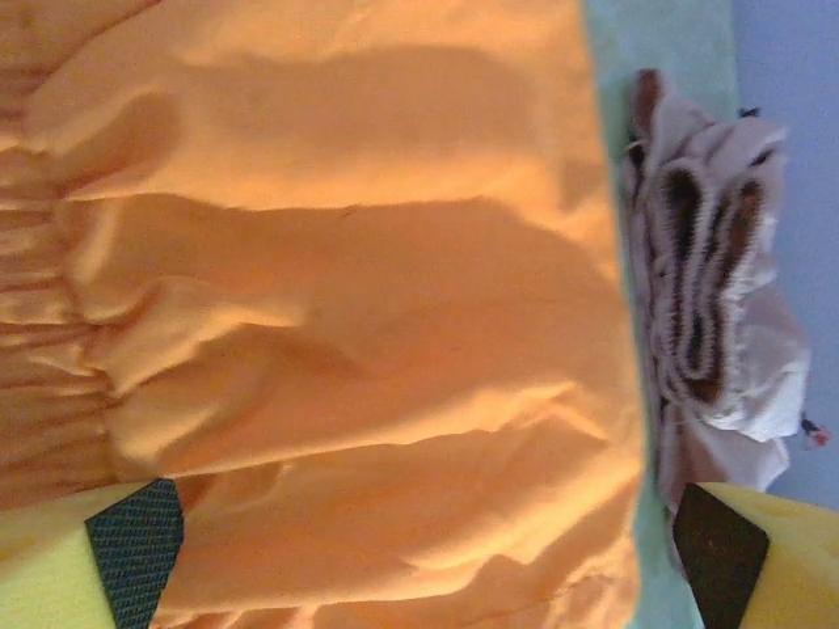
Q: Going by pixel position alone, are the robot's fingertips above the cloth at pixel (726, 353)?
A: No
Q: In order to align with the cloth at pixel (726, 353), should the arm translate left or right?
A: Right
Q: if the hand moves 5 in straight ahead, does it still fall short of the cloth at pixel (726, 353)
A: Yes
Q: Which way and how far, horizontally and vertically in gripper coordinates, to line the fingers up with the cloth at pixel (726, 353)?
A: 7.6 in to the right, then 4.3 in down
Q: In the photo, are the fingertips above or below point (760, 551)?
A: Above
